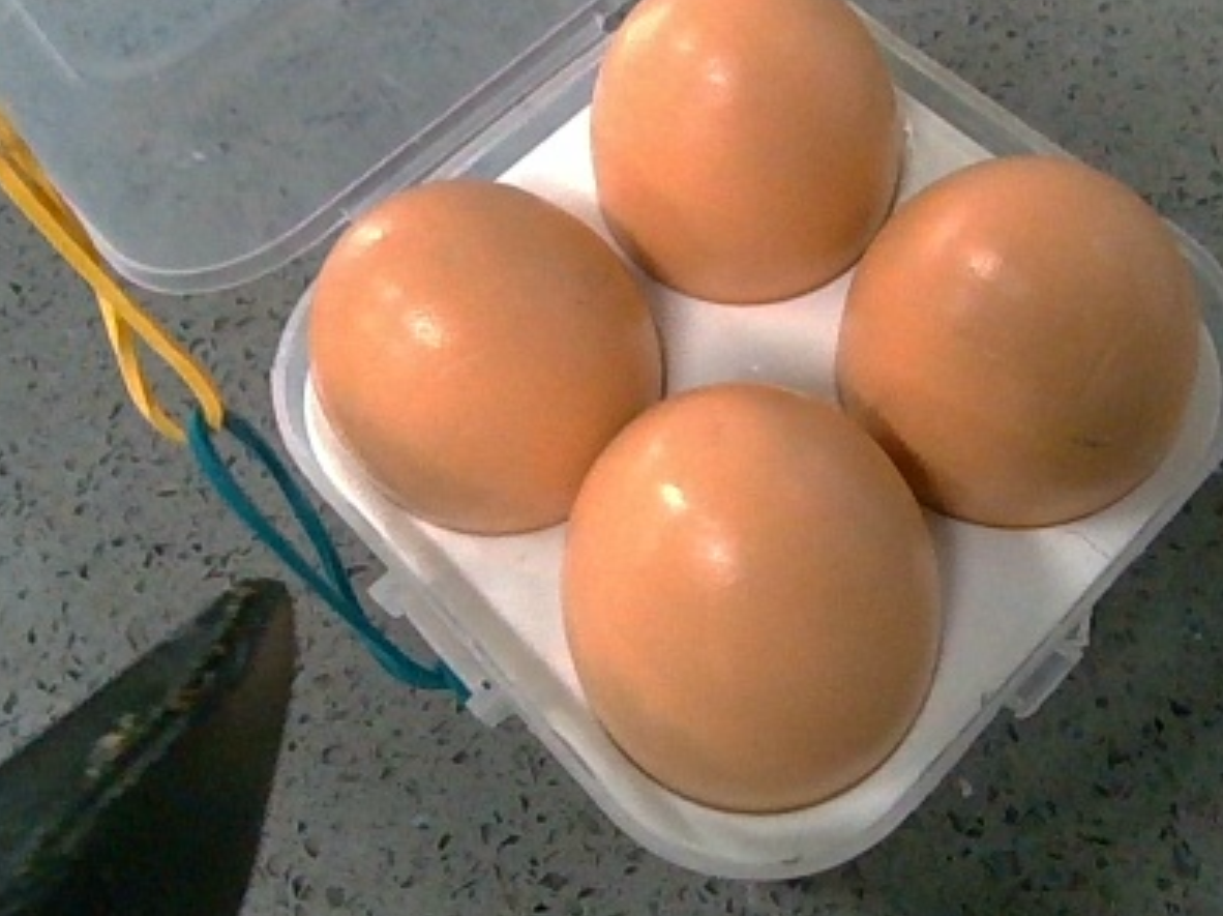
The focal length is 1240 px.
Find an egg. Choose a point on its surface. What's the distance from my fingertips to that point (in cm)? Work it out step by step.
Where the fingertips would meet: at (756, 622), depth ≈ 10.0 cm
Egg: at (482, 336), depth ≈ 13.7 cm
Ahead = object depth - fingertip depth = 13.7 - 10.0 = 3.7 cm
Right of the fingertips ≈ -2.7 cm
Down from the fingertips ≈ -2.3 cm
Distance = √(ahead² + right² + down²) = √(3.7² + (-2.7)² + (-2.3)²) = 5.1 cm
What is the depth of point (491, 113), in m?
0.183
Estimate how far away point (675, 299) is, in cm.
16.9
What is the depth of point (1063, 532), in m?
0.147
